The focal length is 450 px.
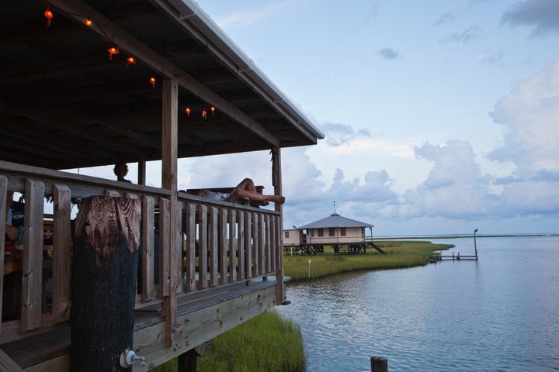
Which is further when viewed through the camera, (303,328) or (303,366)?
(303,328)

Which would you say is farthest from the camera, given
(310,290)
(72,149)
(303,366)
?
(310,290)

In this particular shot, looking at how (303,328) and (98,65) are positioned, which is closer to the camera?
(98,65)

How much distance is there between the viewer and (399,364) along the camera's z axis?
13.7 m

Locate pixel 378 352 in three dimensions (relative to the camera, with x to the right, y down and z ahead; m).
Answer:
(3.29, 5.54, 14.83)

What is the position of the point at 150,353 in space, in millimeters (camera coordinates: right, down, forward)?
(-1043, 1356, 3600)

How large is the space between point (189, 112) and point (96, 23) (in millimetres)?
2687

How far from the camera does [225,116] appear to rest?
6984 mm

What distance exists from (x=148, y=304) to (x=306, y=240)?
48603mm

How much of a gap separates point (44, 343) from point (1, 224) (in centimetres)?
92

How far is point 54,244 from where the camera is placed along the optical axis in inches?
106

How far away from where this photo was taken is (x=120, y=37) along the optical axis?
12.0 ft

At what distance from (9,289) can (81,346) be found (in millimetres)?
734

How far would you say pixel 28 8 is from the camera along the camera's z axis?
3678 mm

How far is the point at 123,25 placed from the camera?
3668 mm

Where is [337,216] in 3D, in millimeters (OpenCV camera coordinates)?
(7029, 3727, 54219)

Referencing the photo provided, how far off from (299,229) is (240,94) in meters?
47.0

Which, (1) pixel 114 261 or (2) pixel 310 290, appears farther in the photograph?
(2) pixel 310 290

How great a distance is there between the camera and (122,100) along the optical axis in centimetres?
610

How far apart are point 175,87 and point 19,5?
55.2 inches

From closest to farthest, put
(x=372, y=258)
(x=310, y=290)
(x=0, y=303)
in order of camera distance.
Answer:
(x=0, y=303) → (x=310, y=290) → (x=372, y=258)

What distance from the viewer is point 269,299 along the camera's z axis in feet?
22.5

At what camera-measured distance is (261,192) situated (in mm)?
7273
